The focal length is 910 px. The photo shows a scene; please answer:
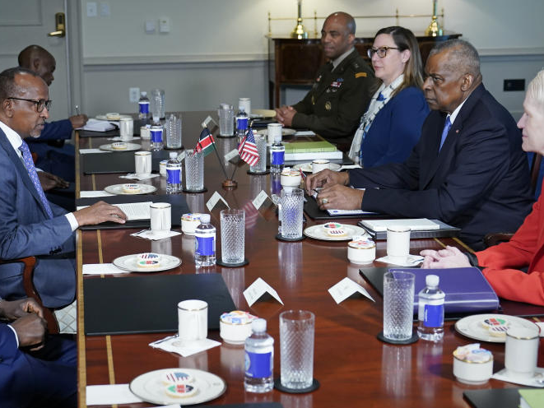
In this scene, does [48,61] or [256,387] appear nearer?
[256,387]

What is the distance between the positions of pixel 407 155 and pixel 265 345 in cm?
280

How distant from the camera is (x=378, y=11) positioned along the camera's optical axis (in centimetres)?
835

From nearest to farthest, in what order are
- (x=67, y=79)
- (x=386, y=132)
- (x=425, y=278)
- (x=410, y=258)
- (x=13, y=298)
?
(x=425, y=278) → (x=410, y=258) → (x=13, y=298) → (x=386, y=132) → (x=67, y=79)

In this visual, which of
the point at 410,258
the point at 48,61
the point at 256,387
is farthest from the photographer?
the point at 48,61

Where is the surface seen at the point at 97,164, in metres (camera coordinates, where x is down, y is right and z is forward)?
(-0.18, -0.82, 4.24)

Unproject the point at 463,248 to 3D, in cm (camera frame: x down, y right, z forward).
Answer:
(14, 61, 290)

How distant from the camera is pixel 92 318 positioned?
7.21ft

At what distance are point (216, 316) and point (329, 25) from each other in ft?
13.1

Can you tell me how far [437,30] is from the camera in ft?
26.4

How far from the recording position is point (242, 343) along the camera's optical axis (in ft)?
6.72

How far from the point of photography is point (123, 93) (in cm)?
818

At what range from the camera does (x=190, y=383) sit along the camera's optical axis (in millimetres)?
1830

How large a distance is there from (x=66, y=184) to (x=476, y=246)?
93.7 inches

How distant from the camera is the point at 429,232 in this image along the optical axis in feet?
9.85

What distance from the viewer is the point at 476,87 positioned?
3.50 metres

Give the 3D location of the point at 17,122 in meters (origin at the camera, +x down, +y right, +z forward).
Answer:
(-0.30, -0.95, 3.37)

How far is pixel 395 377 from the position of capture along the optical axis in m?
1.88

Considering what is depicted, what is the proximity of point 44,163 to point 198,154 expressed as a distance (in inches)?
85.0

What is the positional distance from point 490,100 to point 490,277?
1.28 metres

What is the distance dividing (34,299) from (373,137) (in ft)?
7.05

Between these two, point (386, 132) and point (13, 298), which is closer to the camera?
point (13, 298)
